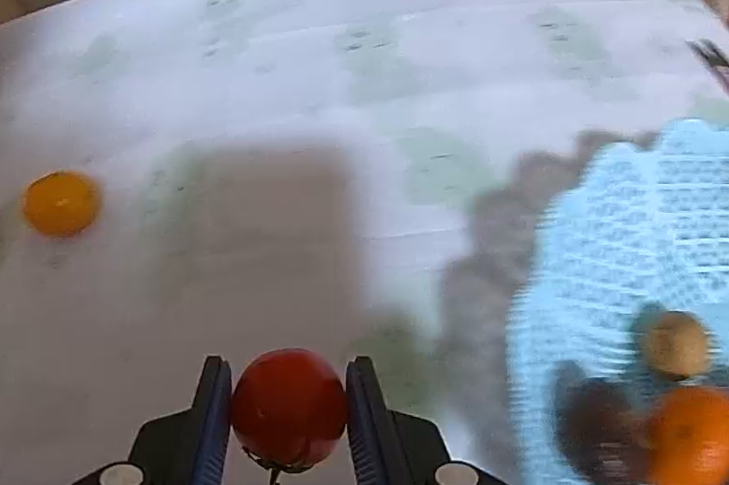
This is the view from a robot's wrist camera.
Operator: From the camera's view, the tan fruit near [677, 342] is not on which side of the red tomato near [290, 408]: left or right?
Robot: left
Operator: Scanning the photo from its left edge to its right, does the centre come after or before the tan fruit near [677, 342]?
Robot: before
